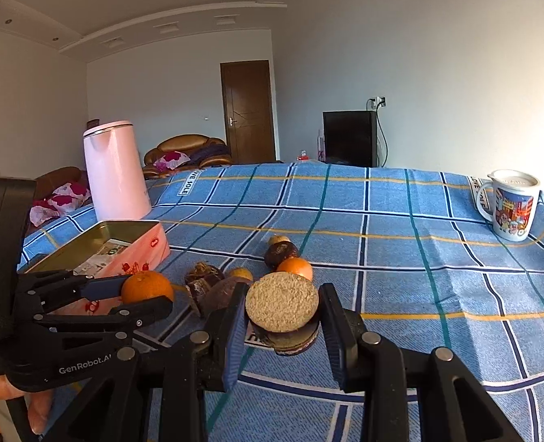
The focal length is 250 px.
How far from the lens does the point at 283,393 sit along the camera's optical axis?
0.451 feet

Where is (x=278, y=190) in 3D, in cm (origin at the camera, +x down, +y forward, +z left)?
(-5.9, 47.5, -1.2)

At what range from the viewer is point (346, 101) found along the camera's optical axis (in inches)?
78.68

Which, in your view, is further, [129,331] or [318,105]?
[318,105]

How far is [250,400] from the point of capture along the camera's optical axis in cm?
13.3

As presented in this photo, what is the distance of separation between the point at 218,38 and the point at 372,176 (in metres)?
4.582

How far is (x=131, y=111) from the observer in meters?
3.599

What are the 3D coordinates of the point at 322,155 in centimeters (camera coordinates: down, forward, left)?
(-67.8, 248.0, -51.5)

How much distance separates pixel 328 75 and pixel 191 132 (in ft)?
8.876

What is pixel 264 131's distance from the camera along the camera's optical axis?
4407mm

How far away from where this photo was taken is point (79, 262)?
306 millimetres

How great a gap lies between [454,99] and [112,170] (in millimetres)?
1465

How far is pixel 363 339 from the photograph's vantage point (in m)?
0.070

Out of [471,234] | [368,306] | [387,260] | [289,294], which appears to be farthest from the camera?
[471,234]

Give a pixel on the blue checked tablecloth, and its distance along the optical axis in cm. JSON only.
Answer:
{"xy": [401, 230], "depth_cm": 33.1}

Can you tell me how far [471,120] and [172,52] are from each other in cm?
450.5

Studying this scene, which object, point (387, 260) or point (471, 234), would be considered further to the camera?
point (471, 234)

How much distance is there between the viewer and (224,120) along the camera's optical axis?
13.554ft
